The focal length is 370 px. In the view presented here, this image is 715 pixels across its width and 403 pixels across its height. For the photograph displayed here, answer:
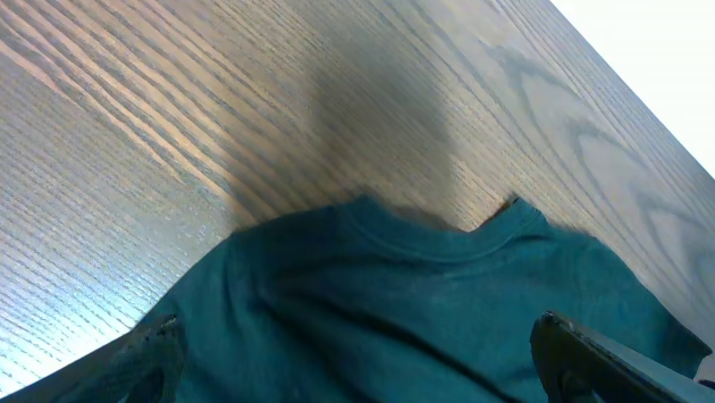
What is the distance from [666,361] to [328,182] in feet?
1.21

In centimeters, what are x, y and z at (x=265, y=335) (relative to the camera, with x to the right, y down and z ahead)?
(-5.6, 8.2, 22.4)

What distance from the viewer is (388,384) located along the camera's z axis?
0.812ft

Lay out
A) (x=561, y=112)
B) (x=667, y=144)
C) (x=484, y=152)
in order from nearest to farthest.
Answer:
(x=484, y=152), (x=561, y=112), (x=667, y=144)

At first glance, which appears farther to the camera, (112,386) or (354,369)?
(354,369)

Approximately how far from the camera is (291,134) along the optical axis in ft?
0.81

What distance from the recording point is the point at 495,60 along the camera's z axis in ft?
1.05

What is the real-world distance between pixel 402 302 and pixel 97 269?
0.19 meters

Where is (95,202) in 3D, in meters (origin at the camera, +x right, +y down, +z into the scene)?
(-0.145, 0.001, 0.204)

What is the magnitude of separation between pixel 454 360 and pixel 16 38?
336 millimetres

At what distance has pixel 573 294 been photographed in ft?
1.04

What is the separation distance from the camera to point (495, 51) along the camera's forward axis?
323 mm

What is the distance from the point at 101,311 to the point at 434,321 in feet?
0.68

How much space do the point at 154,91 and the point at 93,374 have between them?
0.20 m

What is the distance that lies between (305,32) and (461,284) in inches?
8.55

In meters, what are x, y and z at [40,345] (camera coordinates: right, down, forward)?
(-0.161, 0.073, 0.187)

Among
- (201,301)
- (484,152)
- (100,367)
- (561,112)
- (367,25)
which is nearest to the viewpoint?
(100,367)

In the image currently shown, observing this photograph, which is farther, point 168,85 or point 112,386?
point 168,85

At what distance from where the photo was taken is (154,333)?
83 millimetres

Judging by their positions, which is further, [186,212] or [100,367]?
[186,212]

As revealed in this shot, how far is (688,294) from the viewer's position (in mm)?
370

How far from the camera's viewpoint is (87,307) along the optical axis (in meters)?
0.20

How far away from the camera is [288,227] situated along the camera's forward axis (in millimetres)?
239
